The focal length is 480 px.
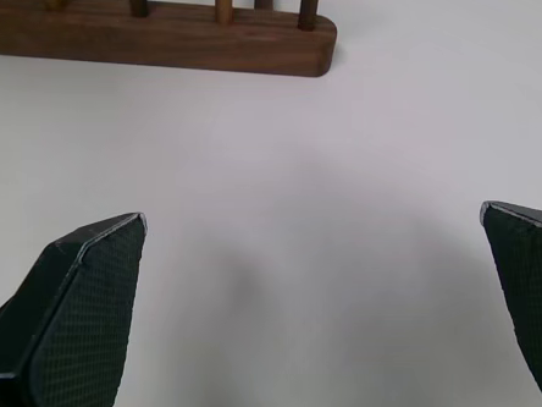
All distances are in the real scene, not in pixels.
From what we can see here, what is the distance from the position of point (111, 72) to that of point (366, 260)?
0.14 m

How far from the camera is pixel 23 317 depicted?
0.06 meters

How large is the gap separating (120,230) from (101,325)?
0.02 m

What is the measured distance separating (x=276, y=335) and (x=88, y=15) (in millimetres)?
159

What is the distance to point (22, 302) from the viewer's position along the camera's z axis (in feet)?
0.21

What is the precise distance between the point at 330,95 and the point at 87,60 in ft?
0.36

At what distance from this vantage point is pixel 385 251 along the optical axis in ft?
0.51

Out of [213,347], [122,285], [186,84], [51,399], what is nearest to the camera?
[51,399]

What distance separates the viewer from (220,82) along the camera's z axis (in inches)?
8.31

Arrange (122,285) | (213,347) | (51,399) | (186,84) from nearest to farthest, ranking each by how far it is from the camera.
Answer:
1. (51,399)
2. (122,285)
3. (213,347)
4. (186,84)

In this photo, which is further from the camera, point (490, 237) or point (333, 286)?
point (333, 286)

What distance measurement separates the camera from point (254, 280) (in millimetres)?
148

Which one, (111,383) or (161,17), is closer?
(111,383)

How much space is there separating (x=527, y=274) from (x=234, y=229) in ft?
0.31

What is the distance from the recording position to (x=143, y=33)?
206 mm

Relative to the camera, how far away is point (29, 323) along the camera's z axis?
0.201 feet

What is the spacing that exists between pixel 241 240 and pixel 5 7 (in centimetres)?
15.0

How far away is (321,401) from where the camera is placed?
0.13 m

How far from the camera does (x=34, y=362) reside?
0.191 feet

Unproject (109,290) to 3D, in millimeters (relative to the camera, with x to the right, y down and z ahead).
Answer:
(-27, 14, 81)

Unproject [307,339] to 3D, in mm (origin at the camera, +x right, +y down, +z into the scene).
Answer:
(10, 39, 139)

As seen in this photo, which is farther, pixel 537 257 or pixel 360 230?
pixel 360 230

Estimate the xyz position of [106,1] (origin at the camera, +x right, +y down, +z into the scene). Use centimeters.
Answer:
(-7.4, -9.1, 21.4)
